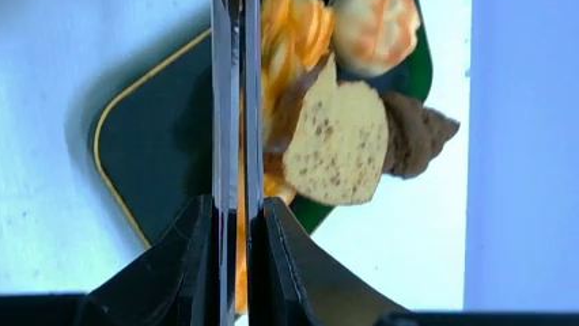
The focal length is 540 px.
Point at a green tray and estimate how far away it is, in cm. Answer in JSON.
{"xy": [151, 135], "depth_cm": 31.6}
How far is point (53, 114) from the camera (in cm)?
27.8
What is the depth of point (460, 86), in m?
0.58
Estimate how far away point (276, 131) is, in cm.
33.4
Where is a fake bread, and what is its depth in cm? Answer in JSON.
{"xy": [326, 148], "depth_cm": 34.1}
